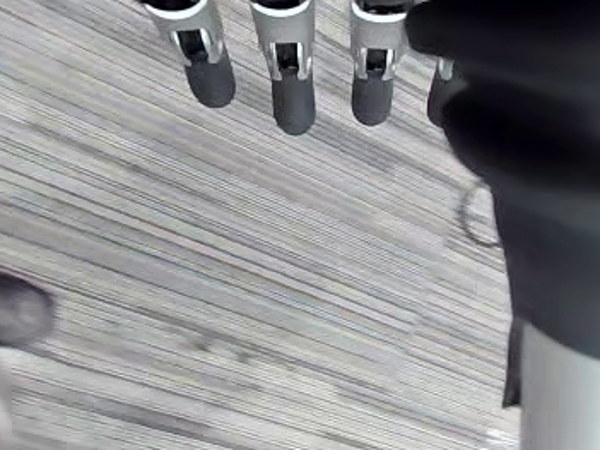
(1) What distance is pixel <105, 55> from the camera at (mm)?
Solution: 539 mm
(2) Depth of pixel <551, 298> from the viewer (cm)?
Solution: 7.2 cm
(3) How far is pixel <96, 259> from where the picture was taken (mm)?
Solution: 552 mm
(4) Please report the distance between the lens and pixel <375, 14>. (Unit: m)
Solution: 0.134 m
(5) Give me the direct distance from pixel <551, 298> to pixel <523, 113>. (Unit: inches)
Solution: 1.1 in
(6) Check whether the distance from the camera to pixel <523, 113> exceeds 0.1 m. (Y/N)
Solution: N
